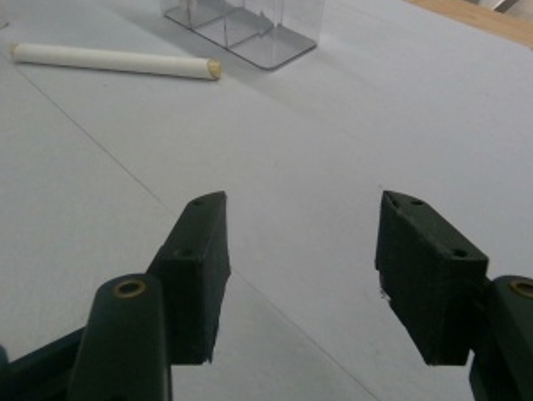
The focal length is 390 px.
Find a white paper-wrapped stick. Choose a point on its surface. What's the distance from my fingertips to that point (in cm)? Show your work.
Where the fingertips would meet: at (299, 223), depth ≈ 11.2 cm
White paper-wrapped stick: at (32, 53), depth ≈ 26.0 cm
Forward = object depth - fingertip depth = 26.0 - 11.2 = 14.8 cm
Right of the fingertips ≈ -17.0 cm
Down from the fingertips ≈ -10.7 cm
Straight-line distance = sqrt(forward^2 + right^2 + down^2) = sqrt(14.8^2 + (-17.0)^2 + (-10.7)^2) = 25.0 cm
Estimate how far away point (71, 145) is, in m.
0.21
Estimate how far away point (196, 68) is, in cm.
25.5
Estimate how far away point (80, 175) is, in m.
0.20
